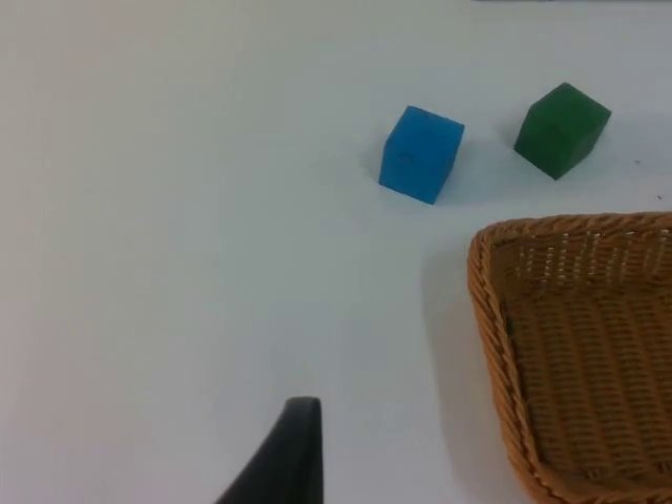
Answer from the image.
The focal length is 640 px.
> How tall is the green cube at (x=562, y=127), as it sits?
5.1 cm.
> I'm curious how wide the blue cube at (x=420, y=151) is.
5.5 cm.
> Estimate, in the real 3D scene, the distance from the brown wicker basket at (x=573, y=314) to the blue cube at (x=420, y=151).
16.4 cm.
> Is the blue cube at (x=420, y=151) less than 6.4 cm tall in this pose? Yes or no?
Yes.
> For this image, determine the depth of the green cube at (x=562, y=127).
51.4 cm.
